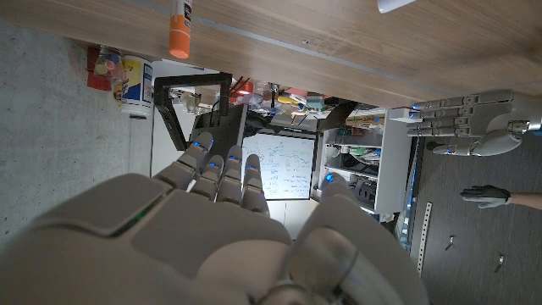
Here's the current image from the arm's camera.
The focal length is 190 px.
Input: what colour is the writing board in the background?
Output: the board is white.
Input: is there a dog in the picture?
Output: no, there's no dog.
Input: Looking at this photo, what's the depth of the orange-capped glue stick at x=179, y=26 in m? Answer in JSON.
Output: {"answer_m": 0.260}
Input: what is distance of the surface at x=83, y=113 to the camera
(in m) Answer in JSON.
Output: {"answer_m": 0.779}
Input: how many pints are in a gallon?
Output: 8 pints
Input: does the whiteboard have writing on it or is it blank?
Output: it has writing on it
